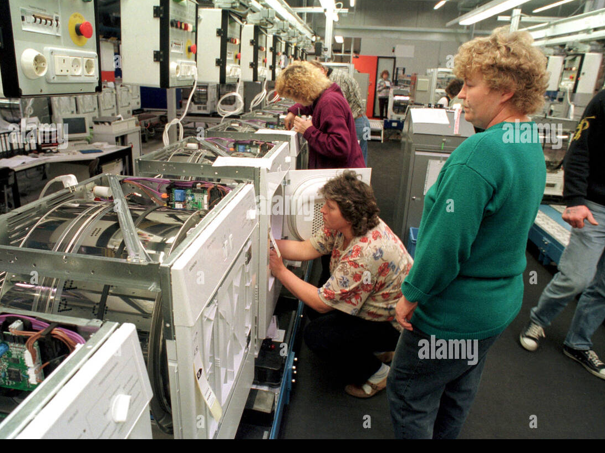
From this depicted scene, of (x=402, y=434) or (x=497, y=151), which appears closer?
(x=497, y=151)

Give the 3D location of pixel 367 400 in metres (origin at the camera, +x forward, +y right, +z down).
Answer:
(2.19, 0.33, 0.89)

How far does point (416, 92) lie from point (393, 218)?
261 inches

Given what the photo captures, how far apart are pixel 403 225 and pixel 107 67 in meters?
4.61

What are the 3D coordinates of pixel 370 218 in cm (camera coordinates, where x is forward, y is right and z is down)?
(187, 29, -3)

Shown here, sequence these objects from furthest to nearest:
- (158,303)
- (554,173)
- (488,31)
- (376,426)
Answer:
(488,31) → (554,173) → (376,426) → (158,303)

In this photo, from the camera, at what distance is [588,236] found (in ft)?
7.33

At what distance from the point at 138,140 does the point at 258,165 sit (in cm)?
458

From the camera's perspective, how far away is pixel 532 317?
107 inches

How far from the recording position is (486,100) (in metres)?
1.19

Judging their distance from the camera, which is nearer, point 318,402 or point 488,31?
point 318,402

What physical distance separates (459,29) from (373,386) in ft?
44.9

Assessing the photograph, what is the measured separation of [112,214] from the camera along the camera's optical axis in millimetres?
1345

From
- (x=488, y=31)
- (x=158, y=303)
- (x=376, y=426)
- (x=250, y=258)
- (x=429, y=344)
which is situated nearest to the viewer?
(x=158, y=303)

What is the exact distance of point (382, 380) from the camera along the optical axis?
223 cm

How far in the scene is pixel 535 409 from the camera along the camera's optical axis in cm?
219

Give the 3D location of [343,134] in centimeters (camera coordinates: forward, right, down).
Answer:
(267, 25, -57)

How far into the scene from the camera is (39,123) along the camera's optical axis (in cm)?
468

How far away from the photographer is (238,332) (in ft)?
4.83

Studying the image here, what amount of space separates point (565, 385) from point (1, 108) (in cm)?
611

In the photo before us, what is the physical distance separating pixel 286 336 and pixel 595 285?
66.3 inches

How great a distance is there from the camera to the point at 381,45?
1318cm
